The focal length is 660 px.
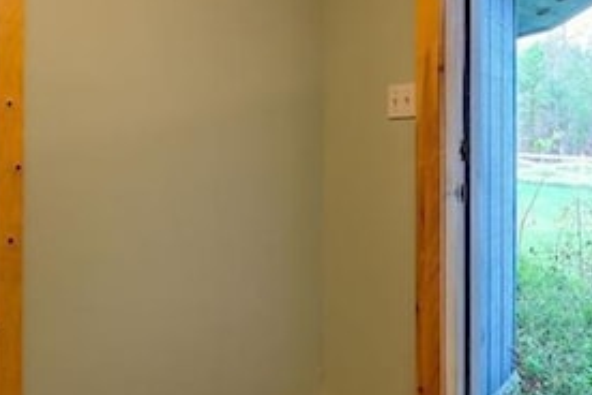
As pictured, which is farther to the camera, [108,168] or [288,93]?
[288,93]

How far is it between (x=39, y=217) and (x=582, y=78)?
2509 mm

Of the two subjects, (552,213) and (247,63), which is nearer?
(247,63)

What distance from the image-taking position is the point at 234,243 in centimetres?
233

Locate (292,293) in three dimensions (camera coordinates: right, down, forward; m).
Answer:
(-0.03, 0.34, 2.49)

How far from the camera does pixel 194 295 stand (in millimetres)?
2242

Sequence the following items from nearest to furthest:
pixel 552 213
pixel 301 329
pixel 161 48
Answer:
pixel 161 48
pixel 301 329
pixel 552 213

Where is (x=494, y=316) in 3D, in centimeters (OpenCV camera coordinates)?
(83, 50, 308)

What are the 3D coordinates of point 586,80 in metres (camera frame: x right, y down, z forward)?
(1.29, -0.54, 3.20)

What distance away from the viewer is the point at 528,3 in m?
3.50

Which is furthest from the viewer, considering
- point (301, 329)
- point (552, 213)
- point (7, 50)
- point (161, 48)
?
point (552, 213)

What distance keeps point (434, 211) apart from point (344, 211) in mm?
392

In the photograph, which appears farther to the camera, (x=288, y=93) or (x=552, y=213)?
(x=552, y=213)

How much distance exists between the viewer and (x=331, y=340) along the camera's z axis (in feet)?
8.32

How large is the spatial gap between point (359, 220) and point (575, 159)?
132 centimetres

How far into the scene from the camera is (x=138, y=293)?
2.11 meters

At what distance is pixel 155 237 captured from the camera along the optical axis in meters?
2.14

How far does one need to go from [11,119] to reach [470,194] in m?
1.44

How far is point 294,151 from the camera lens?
2.46 m

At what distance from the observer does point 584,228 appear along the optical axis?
322cm

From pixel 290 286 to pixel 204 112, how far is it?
0.72m

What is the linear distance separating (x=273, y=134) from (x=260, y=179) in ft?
0.56

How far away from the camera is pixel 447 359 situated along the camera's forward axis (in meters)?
2.21
